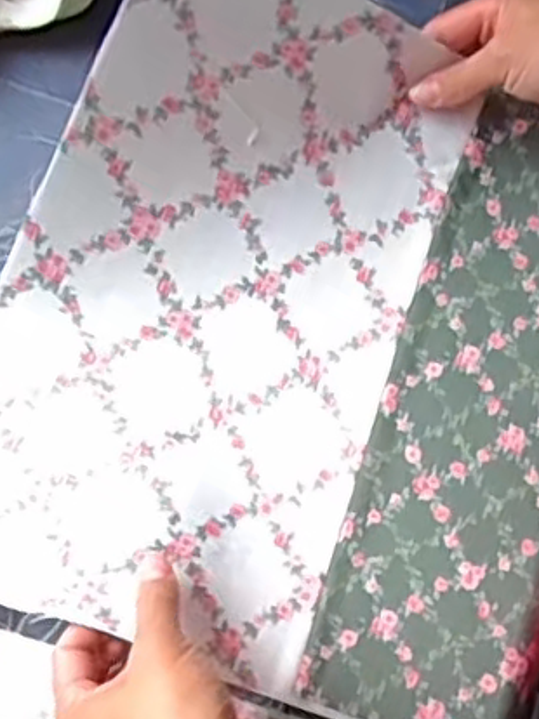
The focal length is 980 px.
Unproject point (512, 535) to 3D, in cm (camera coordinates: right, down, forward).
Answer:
(13.2, 9.6, 52.6)

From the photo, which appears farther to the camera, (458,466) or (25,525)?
(458,466)

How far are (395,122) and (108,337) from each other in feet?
0.66

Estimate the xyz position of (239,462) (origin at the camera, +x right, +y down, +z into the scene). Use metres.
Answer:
(-0.016, 0.056, 0.525)

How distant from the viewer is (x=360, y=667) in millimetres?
496

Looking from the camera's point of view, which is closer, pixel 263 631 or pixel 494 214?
pixel 263 631

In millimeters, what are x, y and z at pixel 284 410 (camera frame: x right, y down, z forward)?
(8, 28, 536)

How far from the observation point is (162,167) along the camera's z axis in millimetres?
524

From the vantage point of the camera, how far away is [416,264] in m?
0.56

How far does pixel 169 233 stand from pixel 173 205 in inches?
0.59

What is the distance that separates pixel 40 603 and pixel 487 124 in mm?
358

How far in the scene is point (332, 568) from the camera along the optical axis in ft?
1.68

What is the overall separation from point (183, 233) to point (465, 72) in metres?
0.17

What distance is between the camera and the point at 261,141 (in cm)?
53.6

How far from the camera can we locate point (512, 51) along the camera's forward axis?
50.0 cm

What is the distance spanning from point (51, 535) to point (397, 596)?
0.594ft

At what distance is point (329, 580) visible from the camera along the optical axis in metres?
0.51

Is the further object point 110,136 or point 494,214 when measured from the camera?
point 494,214

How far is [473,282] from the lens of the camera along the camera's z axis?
1.833 feet

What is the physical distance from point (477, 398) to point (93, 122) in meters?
0.25

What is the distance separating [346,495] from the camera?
1.724ft
